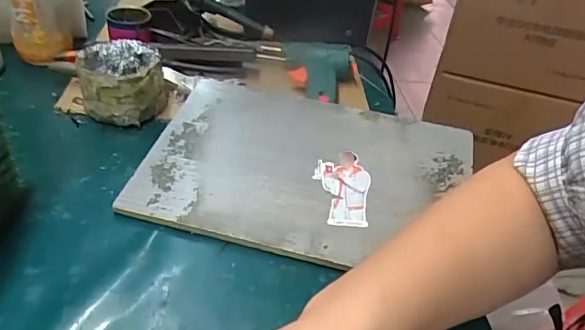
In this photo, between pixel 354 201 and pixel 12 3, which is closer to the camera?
pixel 354 201

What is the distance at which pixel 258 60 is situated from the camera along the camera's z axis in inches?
24.53

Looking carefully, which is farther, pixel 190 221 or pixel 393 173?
pixel 393 173

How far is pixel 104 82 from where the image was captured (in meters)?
0.475

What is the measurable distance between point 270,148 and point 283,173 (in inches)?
1.43

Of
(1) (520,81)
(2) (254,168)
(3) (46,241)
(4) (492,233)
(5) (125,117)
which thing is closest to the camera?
(4) (492,233)

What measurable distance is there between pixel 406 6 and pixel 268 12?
2043 mm

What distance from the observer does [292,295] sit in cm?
36.7

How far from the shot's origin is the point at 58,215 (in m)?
0.407

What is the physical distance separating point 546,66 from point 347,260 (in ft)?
4.301

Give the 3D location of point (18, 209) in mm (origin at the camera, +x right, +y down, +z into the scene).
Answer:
(-226, 37, 404)

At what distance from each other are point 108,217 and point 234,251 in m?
0.112

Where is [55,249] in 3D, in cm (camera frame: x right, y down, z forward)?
(-18.4, 6.5, 37.9)

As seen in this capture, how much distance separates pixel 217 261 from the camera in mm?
391

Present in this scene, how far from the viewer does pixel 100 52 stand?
49.5 cm

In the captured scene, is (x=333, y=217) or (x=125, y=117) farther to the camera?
(x=125, y=117)

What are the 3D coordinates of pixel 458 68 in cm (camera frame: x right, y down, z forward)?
(52.9, -30.7, 156.0)

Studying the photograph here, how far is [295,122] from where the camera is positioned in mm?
495

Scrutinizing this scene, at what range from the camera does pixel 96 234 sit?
15.58 inches

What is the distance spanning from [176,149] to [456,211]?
0.858 feet

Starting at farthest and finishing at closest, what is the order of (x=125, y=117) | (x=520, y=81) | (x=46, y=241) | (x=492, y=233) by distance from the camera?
(x=520, y=81)
(x=125, y=117)
(x=46, y=241)
(x=492, y=233)

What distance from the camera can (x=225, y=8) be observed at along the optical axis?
2.074 feet

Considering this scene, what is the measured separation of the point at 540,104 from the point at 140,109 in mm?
1346
